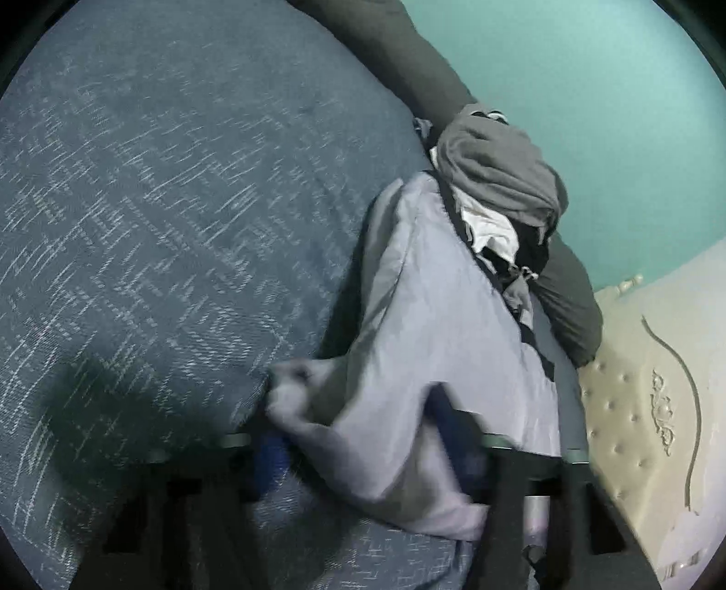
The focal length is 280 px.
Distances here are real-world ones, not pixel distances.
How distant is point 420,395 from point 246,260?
100mm

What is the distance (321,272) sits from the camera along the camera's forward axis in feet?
0.537

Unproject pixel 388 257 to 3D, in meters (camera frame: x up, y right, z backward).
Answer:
(0.019, 0.013, -0.149)

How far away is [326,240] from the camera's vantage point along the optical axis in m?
0.178

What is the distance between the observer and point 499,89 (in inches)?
29.60

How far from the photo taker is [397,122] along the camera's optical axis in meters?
0.480

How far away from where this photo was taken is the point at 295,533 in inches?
3.40

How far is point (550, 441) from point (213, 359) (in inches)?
17.80

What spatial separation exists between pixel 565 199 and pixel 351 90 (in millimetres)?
539

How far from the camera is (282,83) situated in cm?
23.4

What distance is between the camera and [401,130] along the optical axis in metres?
0.474

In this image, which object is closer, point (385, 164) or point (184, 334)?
point (184, 334)

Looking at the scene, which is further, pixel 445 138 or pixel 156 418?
pixel 445 138

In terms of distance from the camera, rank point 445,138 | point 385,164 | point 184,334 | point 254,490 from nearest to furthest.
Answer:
1. point 254,490
2. point 184,334
3. point 385,164
4. point 445,138

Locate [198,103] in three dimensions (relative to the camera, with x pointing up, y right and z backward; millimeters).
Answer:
(135, -114, -140)

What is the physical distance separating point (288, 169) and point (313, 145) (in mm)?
56

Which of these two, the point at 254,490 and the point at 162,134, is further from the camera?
the point at 162,134

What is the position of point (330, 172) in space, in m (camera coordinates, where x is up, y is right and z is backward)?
(0.100, -0.027, -0.218)

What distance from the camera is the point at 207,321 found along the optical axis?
0.338 ft

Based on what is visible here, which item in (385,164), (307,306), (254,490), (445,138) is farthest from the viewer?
(445,138)

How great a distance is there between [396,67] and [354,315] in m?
0.713

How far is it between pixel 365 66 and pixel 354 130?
456 mm

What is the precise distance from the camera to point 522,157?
19.33 inches
